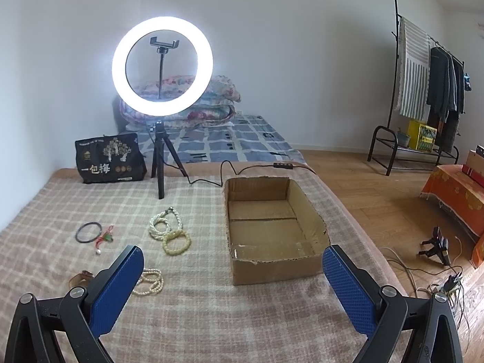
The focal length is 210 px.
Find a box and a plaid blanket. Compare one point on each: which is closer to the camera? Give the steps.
Box: pixel (278, 238), depth ≈ 40.9 cm
Plaid blanket: pixel (209, 339), depth ≈ 23.1 cm
Depths: 23.1 < 40.9
Closer: plaid blanket
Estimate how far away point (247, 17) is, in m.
1.32
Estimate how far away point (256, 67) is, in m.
1.54
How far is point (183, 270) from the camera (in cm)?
34.0
